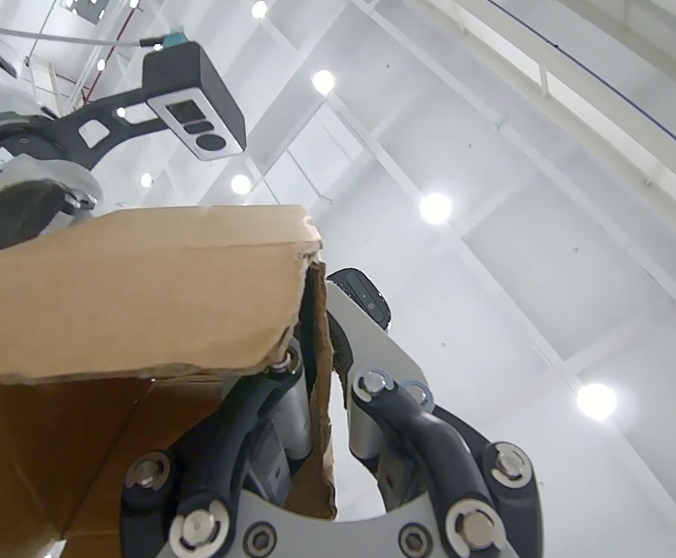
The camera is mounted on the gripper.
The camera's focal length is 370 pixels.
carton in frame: yes
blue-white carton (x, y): no blue-white carton visible
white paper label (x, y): not visible
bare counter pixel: can't see any bare counter
